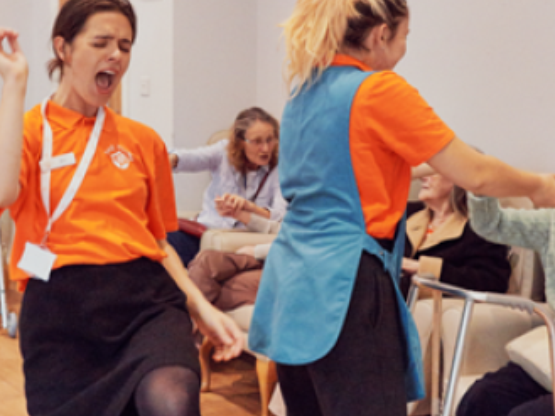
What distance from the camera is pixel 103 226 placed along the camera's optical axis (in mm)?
1810

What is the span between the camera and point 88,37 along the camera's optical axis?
1840mm

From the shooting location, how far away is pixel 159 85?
519 cm

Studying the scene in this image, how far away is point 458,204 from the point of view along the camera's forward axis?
129 inches

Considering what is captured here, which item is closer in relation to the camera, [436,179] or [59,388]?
[59,388]

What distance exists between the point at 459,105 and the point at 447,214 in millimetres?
763

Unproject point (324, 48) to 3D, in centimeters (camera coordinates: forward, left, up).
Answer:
(184, -9, 30)

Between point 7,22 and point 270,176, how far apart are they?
124 inches

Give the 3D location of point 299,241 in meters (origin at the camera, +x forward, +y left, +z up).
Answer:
(1.90, -0.04, -0.07)

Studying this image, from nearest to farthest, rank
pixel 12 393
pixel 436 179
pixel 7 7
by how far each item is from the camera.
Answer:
pixel 436 179, pixel 12 393, pixel 7 7

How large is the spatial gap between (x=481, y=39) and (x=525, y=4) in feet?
0.81

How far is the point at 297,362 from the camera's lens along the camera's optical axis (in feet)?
6.01

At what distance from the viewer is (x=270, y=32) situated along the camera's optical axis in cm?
510

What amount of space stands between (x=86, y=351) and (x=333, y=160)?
1.92ft

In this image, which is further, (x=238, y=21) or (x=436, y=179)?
(x=238, y=21)

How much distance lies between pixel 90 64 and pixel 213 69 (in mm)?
3338

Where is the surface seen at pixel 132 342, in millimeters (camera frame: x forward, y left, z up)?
(1785, 272, -253)

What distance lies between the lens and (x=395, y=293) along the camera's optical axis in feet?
6.20

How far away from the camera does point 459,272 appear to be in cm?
313

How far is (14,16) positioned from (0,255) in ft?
7.09

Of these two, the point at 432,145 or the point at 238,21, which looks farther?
the point at 238,21

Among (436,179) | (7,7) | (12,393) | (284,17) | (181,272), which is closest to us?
(181,272)

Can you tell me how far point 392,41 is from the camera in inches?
74.5
